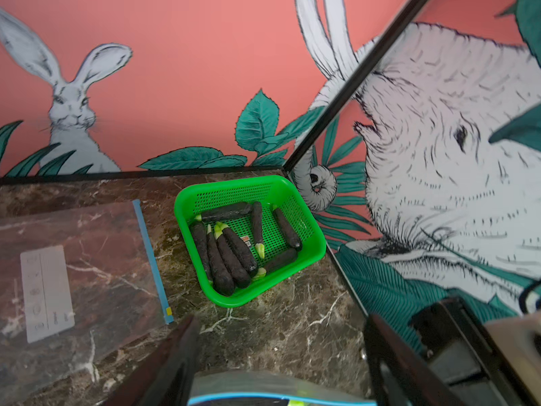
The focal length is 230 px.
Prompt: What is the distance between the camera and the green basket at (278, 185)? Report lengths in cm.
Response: 72.2 cm or so.

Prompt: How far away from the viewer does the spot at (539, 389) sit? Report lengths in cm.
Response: 12.0 cm or so.

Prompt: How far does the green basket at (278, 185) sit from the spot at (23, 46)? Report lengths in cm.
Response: That's roughly 56.7 cm.

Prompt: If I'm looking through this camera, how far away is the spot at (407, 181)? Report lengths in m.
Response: I'd estimate 0.641 m.

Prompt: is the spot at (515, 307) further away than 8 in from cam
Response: yes

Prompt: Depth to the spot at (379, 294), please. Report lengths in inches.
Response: Roughly 29.3 in from the viewpoint.

